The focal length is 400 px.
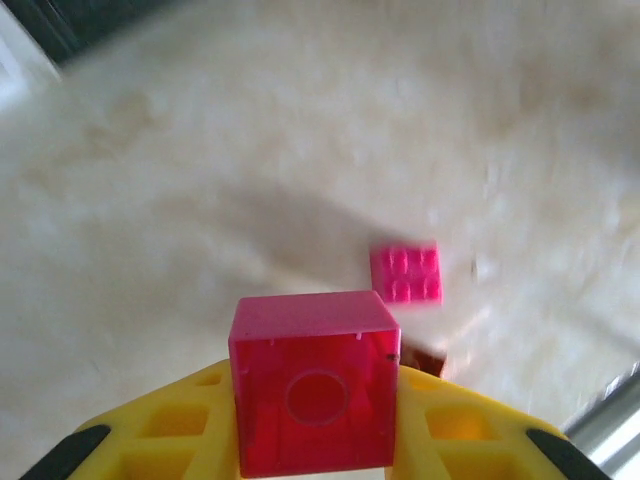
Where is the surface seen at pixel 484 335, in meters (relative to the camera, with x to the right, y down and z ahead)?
(0.097, 0.052, 0.223)

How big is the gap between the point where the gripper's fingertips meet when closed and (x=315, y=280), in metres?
0.120

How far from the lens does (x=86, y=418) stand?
0.627 ft

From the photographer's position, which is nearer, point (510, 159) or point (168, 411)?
point (168, 411)

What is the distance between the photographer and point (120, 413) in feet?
0.222

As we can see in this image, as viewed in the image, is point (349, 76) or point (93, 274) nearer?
point (93, 274)

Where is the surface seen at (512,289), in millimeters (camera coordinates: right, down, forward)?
(116, 27, 228)

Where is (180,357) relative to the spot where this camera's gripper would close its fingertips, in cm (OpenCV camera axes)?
(-6.9, 2.4, 10.6)

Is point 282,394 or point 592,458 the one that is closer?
point 282,394

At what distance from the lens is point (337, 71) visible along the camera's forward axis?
8.97 inches

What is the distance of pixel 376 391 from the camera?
76mm

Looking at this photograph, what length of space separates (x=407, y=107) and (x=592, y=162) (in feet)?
0.406

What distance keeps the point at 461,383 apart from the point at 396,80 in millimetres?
178

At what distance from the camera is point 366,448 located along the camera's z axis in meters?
0.076

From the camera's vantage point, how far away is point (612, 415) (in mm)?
228

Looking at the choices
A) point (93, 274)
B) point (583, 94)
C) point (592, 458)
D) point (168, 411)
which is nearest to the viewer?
point (168, 411)

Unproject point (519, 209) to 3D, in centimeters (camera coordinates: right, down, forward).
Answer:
(12.3, -2.0, 23.4)

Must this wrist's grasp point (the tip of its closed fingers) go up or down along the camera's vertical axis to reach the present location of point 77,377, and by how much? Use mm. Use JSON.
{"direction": "down", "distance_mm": 32}

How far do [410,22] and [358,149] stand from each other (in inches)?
3.49

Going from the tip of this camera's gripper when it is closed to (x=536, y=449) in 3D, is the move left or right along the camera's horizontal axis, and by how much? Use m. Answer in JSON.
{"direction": "right", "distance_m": 0.032}

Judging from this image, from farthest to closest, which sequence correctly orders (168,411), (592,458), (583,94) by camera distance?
1. (583,94)
2. (592,458)
3. (168,411)

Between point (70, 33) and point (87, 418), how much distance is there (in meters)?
0.181

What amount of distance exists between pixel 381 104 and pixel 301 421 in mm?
198

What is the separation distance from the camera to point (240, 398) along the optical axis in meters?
0.073

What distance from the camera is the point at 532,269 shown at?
23.1 centimetres

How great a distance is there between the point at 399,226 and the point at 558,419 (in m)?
0.144

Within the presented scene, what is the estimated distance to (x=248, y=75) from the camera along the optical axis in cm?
22.0
